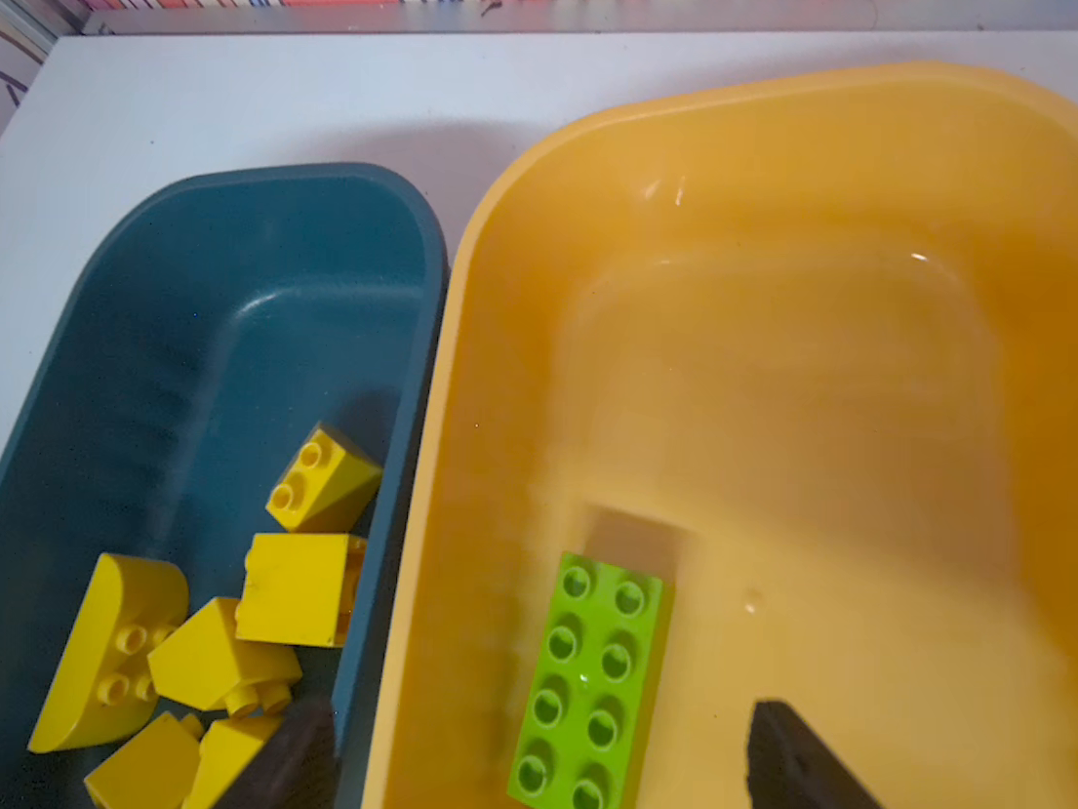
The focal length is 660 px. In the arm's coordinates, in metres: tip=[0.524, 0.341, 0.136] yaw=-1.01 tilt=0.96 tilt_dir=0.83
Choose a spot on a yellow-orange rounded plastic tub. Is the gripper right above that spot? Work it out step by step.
Yellow-orange rounded plastic tub: pixel (818, 377)
Going straight down, the gripper lands at: (651, 718)
Error right in the picture ≈ 0.059 m
Error up in the picture ≈ 0.090 m
Picture right, in the arm's axes = (cos(yaw), sin(yaw)) = (cos(-1.01), sin(-1.01)) = (0.532, -0.847)
Picture up, in the arm's axes = (-sin(yaw), cos(yaw)) = (0.847, 0.532)
Move = error right × picture right + error up × picture up = 0.059 × (0.532, -0.847) + 0.090 × (0.847, 0.532) = (0.108, -0.002) m
Target = tip + move = (0.524, 0.341) + (0.108, -0.002) = (0.632, 0.339) m
Distance to move = √(0.108² + (-0.002)²) = 0.108 m
Lined up (within 0.02 m)? 0.108 ≥ 0.02, so no
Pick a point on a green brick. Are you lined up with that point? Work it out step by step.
Green brick: pixel (597, 662)
Going straight down, the gripper lands at: (651, 718)
Error right in the picture ≈ -0.012 m
Error up in the picture ≈ 0.012 m
Picture right, in the arm's axes = (cos(yaw), sin(yaw)) = (cos(-1.01), sin(-1.01)) = (0.532, -0.847)
Picture up, in the arm's axes = (-sin(yaw), cos(yaw)) = (0.847, 0.532)
Move = error right × picture right + error up × picture up = -0.012 × (0.532, -0.847) + 0.012 × (0.847, 0.532) = (0.004, 0.017) m
Target = tip + move = (0.524, 0.341) + (0.004, 0.017) = (0.528, 0.358) m
Distance to move = √(0.004² + 0.017²) = 0.017 m
Lined up (within 0.02 m)? 0.017 < 0.02, so yes
